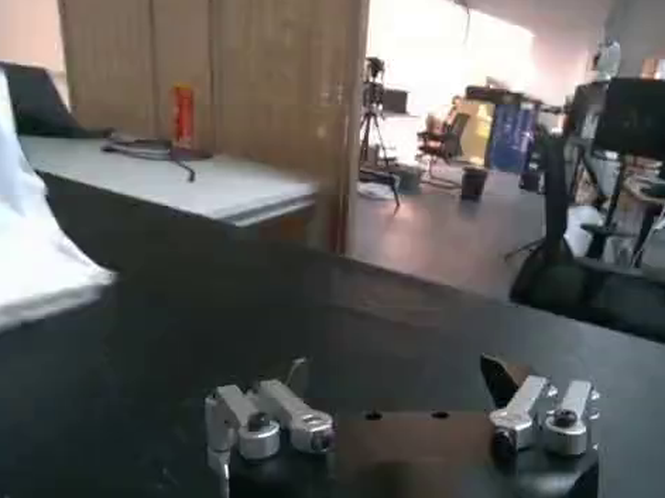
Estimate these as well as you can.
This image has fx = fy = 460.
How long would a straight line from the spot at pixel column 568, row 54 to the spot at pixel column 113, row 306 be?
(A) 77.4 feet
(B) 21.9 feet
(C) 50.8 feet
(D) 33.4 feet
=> (B) 21.9 feet
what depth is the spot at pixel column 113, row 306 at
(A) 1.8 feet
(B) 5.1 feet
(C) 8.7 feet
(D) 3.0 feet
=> (A) 1.8 feet
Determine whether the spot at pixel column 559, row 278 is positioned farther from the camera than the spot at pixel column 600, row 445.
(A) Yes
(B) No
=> (A) Yes
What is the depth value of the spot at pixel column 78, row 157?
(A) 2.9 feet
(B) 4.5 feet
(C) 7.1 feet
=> (B) 4.5 feet
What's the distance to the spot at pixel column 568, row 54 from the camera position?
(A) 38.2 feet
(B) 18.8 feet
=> (B) 18.8 feet
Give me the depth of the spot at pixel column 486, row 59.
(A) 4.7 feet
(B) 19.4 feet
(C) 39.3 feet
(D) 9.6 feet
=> (B) 19.4 feet
